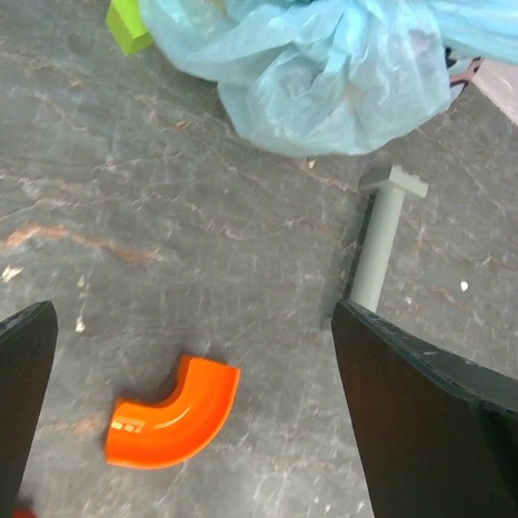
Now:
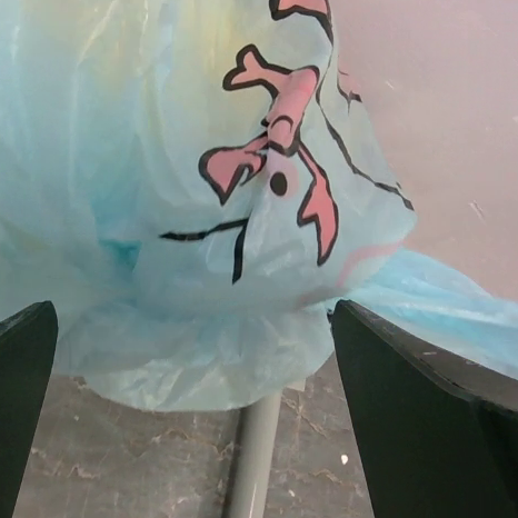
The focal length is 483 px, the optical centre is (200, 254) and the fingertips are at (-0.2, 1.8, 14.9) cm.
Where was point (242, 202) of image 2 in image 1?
out of view
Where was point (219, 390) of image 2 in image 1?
[345, 127]
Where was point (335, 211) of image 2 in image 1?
out of view
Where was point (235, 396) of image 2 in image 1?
[359, 139]
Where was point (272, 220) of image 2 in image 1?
out of view
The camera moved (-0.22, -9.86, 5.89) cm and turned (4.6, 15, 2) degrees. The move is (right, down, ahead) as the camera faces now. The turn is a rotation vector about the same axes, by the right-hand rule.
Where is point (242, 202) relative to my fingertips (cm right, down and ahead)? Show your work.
Same point in image 1: out of view, so can't triangulate
Depth ≈ 13.3 cm
Right of the camera = (x - centre x) · depth / focal length = (242 - 200) · 13.3 / 483 = 1.2 cm
Down from the camera = (y - centre y) · depth / focal length = (202 - 254) · 13.3 / 483 = -1.4 cm
From the fingertips = (right, down, depth) - fingertips = (1.2, -1.4, 13.3) - (-0.2, 1.8, 14.9) = (1.4, -3.2, -1.6) cm
Would closing now pinch that exact spot? no
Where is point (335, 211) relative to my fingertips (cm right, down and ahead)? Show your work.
Same point in image 1: out of view, so can't triangulate
Depth ≈ 14.1 cm
Right of the camera = (x - centre x) · depth / focal length = (335 - 200) · 14.1 / 483 = 3.9 cm
Down from the camera = (y - centre y) · depth / focal length = (211 - 254) · 14.1 / 483 = -1.3 cm
From the fingertips = (right, down, depth) - fingertips = (3.9, -1.3, 14.1) - (-0.2, 1.8, 14.9) = (4.1, -3.1, -0.8) cm
Would closing now pinch that exact spot? no
